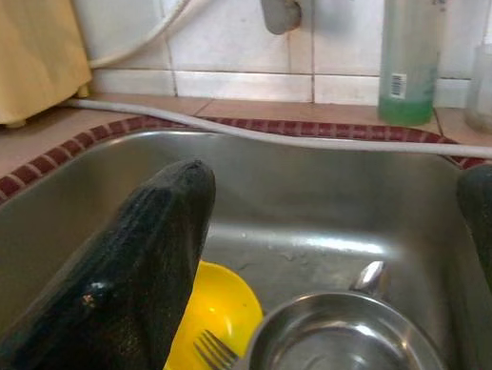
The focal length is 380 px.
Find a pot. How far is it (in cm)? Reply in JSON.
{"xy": [348, 345], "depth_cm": 35.3}
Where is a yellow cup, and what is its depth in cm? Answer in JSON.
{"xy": [209, 317], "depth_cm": 34.9}
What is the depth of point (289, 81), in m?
0.49
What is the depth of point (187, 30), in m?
0.48
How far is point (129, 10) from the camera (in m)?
0.49
